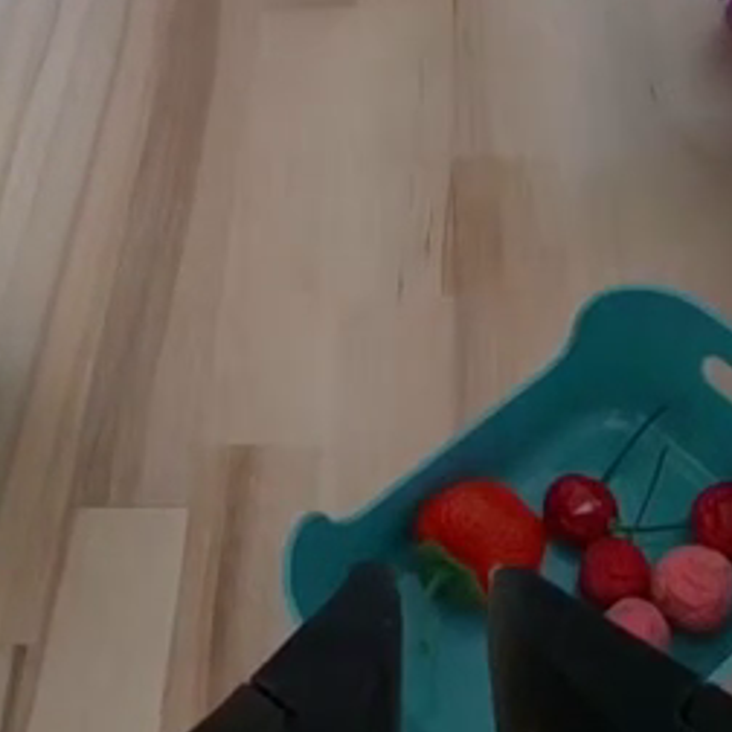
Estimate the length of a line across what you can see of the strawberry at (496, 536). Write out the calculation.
Actual size ≈ 3.8 cm
Edge pixels: (422, 553), (541, 526)
Apparent size = √((541 − 422)² + (553 − 526)²) = 122 px
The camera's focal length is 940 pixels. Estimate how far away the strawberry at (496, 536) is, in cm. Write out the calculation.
Distance = focal length × actual size / apparent size = 940 × 3.8 / 122 = 29.3 cm
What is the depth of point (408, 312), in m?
0.36
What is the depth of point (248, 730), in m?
0.07
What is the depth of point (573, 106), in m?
0.41
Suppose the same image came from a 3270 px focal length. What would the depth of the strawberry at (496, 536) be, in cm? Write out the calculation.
Distance = focal length × actual size / apparent size = 3270 × 3.8 / 122 = 101.9 cm
